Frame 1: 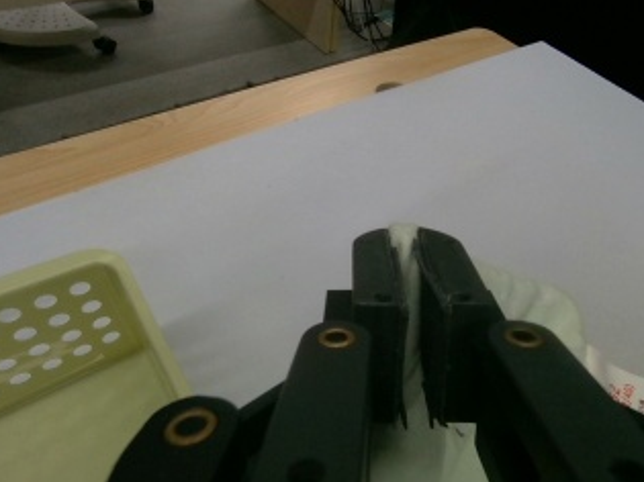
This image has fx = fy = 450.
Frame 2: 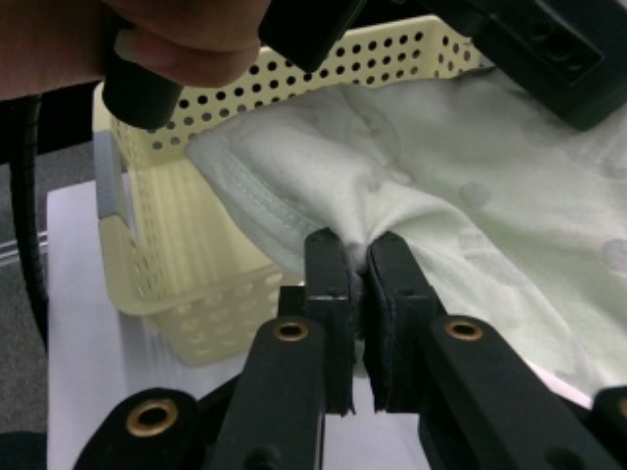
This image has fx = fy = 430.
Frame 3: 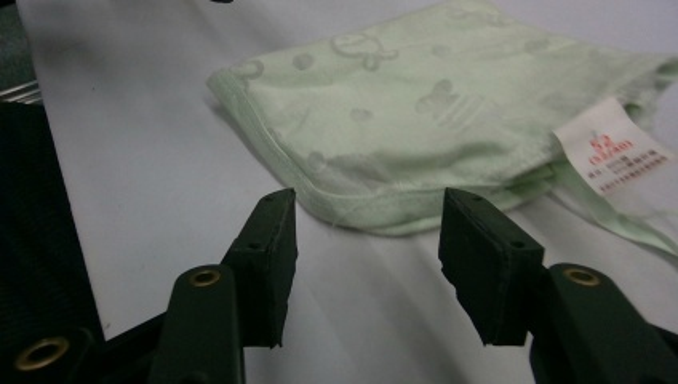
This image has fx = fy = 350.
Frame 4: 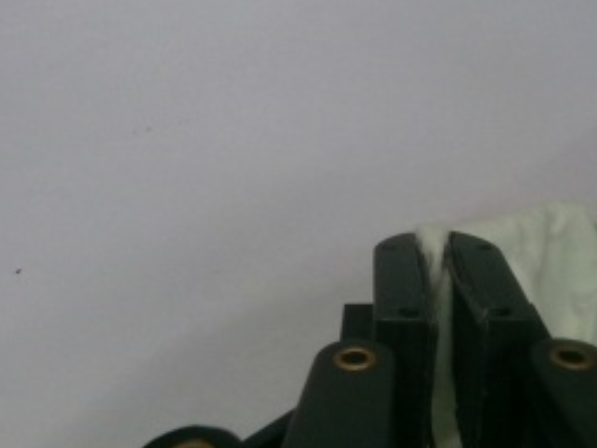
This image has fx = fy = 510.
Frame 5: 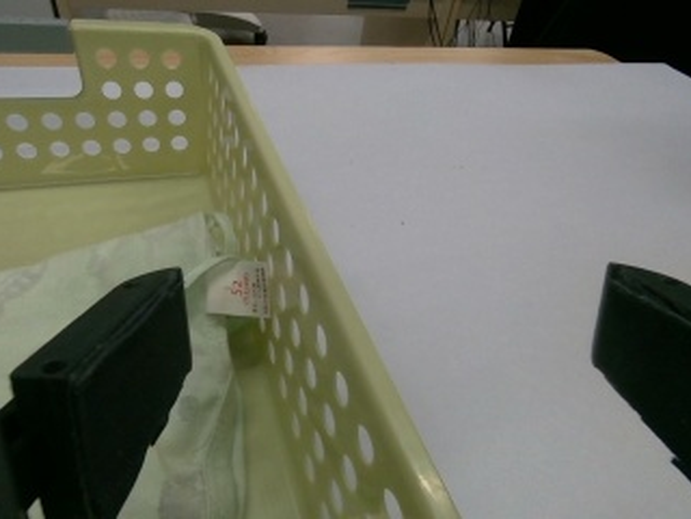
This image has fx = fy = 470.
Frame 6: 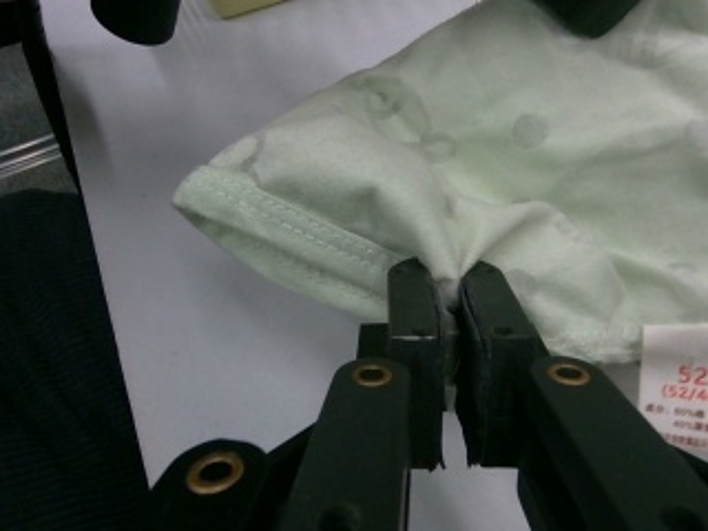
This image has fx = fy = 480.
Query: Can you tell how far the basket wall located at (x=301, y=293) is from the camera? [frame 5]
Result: 5.5 inches
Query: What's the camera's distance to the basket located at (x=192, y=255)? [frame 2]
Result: 12.0 inches
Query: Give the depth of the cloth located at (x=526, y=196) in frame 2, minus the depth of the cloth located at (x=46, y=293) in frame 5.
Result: -2.7 inches
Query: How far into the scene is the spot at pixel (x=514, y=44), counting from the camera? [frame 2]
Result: 3.7 inches
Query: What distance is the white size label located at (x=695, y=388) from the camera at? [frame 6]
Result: 3.1 inches
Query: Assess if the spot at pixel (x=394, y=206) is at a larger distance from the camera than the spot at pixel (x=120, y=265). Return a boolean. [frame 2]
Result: false
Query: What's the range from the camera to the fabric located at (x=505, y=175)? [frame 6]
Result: 4.5 inches
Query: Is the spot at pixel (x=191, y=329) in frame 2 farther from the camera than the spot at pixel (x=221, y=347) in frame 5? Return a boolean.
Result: true
